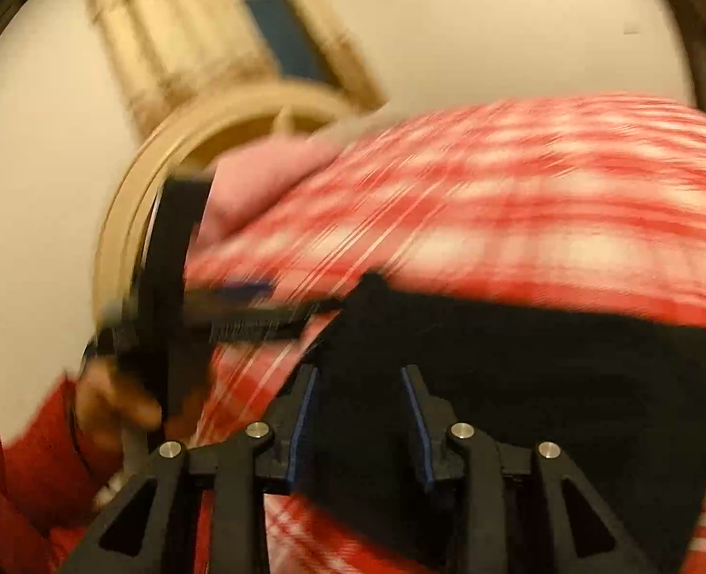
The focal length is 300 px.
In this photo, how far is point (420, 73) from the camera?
153.5 cm

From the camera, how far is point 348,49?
150.8cm

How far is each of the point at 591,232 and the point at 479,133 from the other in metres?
0.591

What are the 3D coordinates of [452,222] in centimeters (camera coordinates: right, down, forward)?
(11.8, -7.7, 33.6)

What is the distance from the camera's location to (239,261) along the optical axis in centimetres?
54.8

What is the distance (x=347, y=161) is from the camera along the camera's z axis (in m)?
0.921

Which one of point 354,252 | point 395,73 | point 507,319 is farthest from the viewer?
point 395,73

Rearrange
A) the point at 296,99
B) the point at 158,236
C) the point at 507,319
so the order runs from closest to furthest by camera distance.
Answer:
the point at 158,236 → the point at 507,319 → the point at 296,99

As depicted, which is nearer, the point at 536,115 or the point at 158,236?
the point at 158,236

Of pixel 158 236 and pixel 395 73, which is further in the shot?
pixel 395 73

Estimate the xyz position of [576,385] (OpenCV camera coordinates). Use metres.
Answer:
(0.121, 0.052, 0.121)

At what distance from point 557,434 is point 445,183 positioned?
42.1 cm

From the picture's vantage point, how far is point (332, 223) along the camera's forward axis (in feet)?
1.596

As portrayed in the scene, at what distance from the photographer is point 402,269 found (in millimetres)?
301

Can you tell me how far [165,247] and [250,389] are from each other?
0.175 m

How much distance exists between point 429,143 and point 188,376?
798mm

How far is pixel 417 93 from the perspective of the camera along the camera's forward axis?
1629 mm

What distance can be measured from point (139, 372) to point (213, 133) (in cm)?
135.3

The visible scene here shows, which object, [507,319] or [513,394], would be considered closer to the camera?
[513,394]

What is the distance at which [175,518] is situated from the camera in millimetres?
43

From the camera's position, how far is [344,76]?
5.212 ft

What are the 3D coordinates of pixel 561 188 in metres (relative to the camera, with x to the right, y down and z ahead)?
(0.266, -0.130, 0.300)

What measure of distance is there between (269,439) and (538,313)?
173mm
